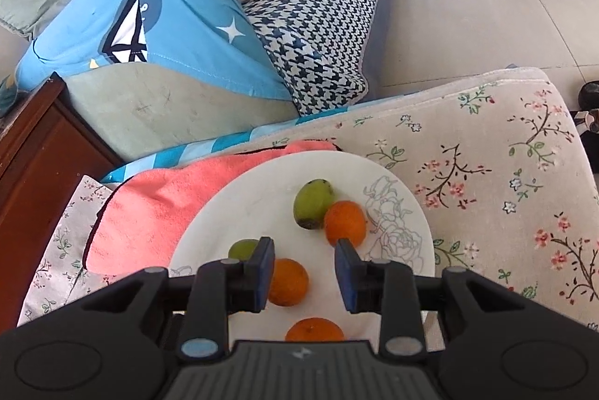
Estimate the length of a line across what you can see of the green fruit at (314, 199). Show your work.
True size ≈ 3.7 cm
Opposite edges: (301, 227), (325, 180)
Size in pixels = √((325 − 301)² + (227 − 180)²) = 53 px
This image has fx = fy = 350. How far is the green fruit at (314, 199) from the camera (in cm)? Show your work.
Distance = focal length × true size ÷ size in pixels = 350 × 3.7 ÷ 53 = 24.4 cm
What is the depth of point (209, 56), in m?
0.327
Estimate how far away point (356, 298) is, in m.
0.095
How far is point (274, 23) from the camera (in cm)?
39.9
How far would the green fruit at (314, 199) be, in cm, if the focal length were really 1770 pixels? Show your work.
Distance = focal length × true size ÷ size in pixels = 1770 × 3.7 ÷ 53 = 123.6 cm
